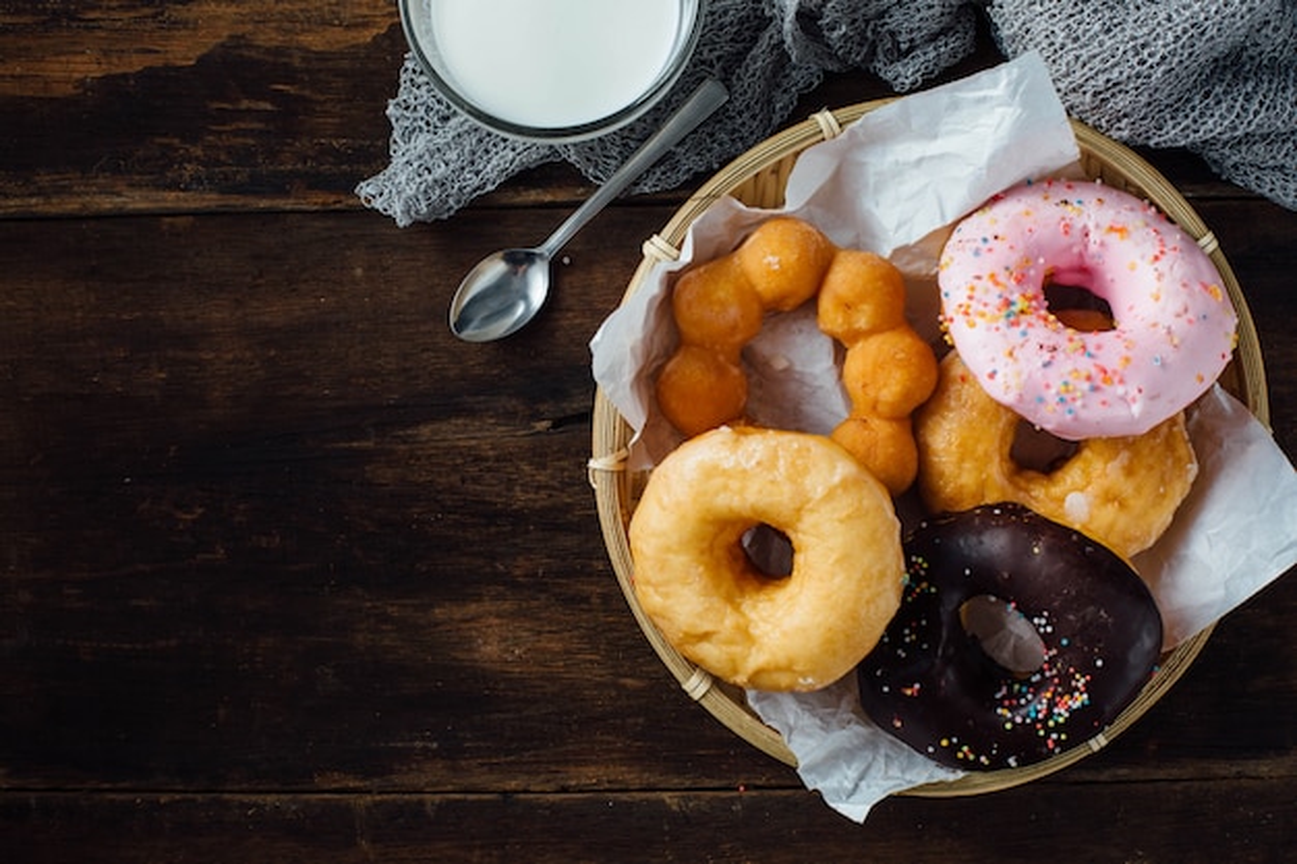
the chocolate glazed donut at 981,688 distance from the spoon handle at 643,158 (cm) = 19
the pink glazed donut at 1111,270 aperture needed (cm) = 9
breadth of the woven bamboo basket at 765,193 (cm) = 21
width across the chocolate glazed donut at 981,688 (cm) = 9
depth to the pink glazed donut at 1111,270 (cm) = 60
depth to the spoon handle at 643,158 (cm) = 63
